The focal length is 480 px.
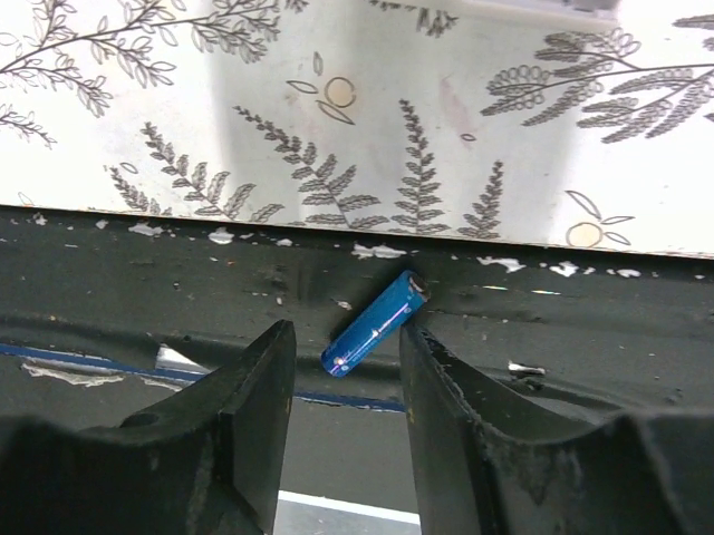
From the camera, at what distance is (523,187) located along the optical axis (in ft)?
0.406

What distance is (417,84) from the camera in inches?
4.55

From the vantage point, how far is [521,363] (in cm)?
15.1

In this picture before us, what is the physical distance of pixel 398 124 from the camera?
0.398ft

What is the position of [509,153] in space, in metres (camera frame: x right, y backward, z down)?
(0.038, -0.120, -0.028)

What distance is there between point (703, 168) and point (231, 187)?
4.74 inches

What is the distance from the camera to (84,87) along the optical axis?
5.16 inches

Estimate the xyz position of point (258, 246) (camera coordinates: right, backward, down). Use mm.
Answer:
(-30, -147, -6)

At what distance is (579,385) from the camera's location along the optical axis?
151 millimetres

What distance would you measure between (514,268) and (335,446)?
0.098m

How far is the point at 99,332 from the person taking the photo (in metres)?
0.179

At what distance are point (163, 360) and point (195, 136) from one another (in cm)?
8.9

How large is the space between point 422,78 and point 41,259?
141 mm

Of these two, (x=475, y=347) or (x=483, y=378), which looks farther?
(x=475, y=347)

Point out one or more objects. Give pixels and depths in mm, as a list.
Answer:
- blue battery (373, 324): 147 mm

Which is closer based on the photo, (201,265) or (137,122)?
(137,122)

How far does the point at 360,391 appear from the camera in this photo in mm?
168

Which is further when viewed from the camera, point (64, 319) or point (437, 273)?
point (64, 319)
